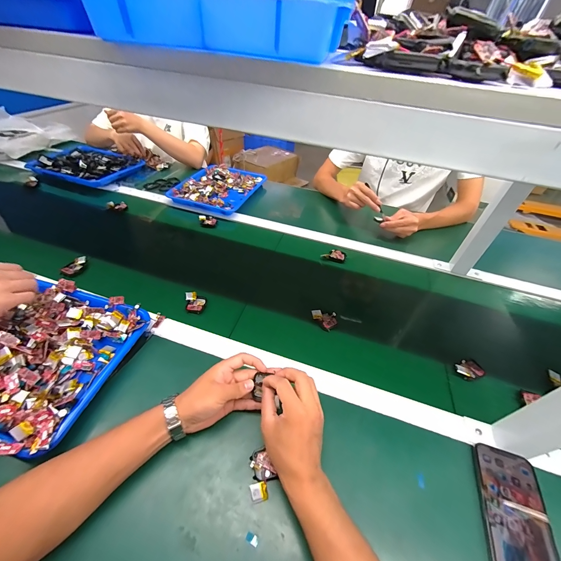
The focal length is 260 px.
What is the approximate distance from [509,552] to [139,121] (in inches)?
49.85

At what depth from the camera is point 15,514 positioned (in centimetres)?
25.3

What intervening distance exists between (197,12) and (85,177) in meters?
0.865

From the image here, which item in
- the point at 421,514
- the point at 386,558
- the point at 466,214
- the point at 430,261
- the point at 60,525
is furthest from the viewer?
the point at 466,214

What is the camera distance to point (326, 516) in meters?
0.280

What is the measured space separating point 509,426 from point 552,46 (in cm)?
44.7

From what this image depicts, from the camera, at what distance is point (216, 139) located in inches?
83.63

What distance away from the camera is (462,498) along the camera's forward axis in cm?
35.5

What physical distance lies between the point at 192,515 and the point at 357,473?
22.4 centimetres

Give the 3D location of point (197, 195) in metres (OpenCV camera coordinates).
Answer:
(-0.268, -0.274, 0.848)

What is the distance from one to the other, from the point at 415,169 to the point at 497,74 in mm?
800

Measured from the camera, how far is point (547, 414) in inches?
13.56

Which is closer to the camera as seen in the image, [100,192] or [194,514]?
[194,514]

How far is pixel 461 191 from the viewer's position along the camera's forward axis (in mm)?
874

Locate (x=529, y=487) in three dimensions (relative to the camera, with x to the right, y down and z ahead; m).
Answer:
(0.332, 0.277, 0.360)

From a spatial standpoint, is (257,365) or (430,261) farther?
(430,261)

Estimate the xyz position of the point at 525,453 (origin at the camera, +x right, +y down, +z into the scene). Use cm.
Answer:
(34.2, 24.3, 37.7)

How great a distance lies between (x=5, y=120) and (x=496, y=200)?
1.641m

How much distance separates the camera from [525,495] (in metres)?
0.354

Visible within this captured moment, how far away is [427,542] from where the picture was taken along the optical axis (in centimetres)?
32.2

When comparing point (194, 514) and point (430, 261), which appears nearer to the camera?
point (194, 514)

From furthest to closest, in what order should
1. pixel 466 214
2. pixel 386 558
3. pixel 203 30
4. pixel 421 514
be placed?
pixel 466 214 → pixel 421 514 → pixel 386 558 → pixel 203 30

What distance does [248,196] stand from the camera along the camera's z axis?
887 mm
